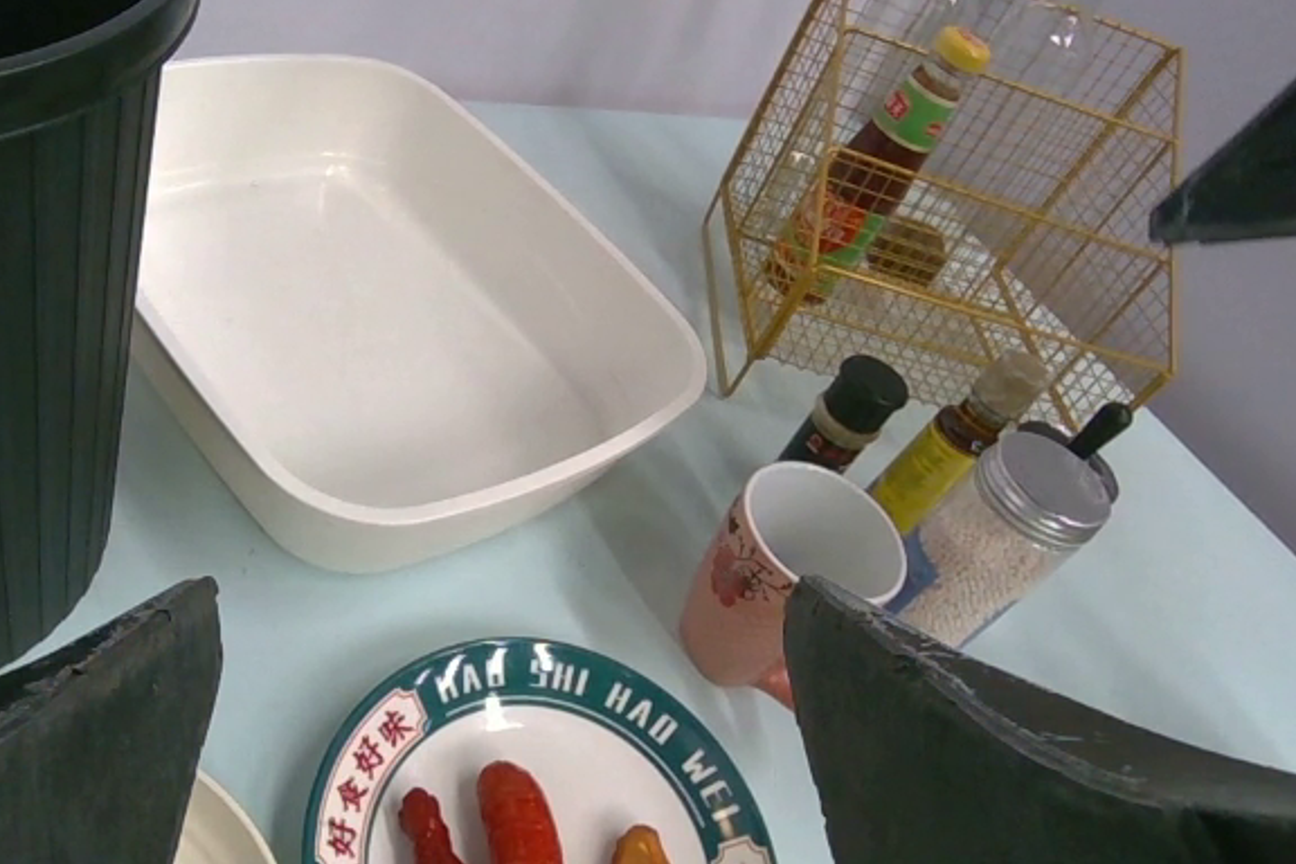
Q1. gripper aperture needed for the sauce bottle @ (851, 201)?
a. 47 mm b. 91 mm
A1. a

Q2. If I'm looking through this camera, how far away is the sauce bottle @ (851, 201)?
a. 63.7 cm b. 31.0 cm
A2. a

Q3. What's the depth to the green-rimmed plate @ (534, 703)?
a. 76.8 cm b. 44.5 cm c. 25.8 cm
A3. b

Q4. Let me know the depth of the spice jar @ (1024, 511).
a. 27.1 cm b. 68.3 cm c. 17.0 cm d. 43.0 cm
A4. d

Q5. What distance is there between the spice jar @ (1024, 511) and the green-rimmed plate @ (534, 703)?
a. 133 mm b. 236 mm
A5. b

